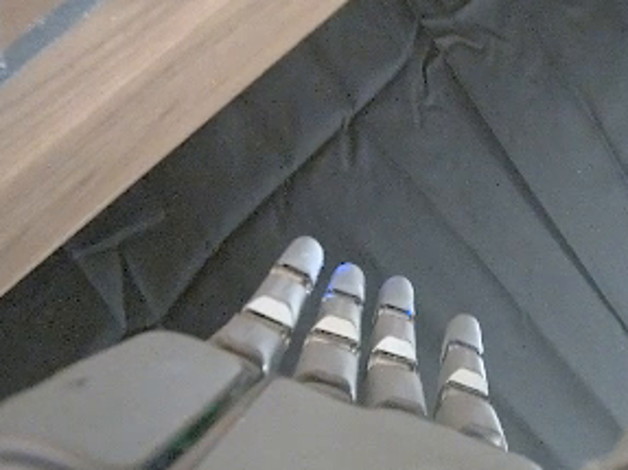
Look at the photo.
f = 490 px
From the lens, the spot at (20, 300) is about 567 millimetres away.
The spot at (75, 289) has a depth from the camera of 562 millimetres.
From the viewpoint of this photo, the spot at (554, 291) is 522 millimetres away.
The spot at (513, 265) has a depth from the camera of 525 millimetres.
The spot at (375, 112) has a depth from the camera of 527 millimetres.
